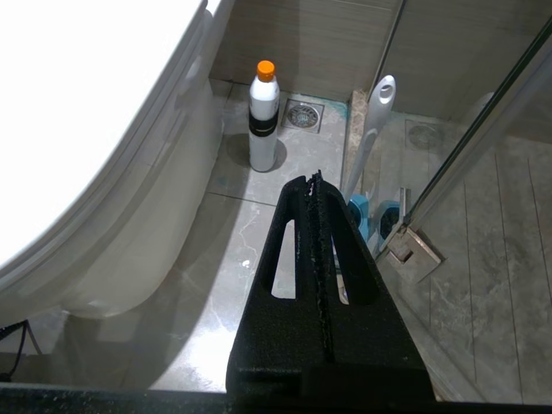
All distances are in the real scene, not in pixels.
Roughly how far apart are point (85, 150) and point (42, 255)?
0.375ft

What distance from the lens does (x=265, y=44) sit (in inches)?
34.22

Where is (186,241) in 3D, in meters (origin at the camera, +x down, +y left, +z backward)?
(0.073, 0.192, -0.785)

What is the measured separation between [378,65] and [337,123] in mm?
165

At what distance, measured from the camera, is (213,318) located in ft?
2.318

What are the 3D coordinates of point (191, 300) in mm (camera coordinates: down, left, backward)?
(183, 167, -721)

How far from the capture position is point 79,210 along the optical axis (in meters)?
0.349

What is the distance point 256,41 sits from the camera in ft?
2.847

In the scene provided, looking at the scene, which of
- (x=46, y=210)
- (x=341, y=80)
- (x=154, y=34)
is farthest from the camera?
(x=341, y=80)

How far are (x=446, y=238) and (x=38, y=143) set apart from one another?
0.445 metres

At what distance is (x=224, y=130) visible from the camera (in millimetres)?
922

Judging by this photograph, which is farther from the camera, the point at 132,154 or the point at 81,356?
the point at 81,356

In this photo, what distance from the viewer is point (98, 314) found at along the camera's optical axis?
2.216ft

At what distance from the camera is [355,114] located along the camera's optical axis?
2.968 ft

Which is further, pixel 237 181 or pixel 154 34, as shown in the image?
pixel 237 181

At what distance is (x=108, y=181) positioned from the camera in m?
0.377

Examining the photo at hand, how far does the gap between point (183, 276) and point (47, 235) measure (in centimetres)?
43.2

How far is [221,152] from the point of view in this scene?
2.919 ft

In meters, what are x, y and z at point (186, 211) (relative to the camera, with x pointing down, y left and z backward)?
(0.010, 0.195, -0.793)

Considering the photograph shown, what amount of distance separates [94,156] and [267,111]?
15.66 inches

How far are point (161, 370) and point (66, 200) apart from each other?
432mm

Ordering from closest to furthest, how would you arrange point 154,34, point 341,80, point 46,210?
point 46,210 → point 154,34 → point 341,80

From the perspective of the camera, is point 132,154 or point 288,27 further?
point 288,27
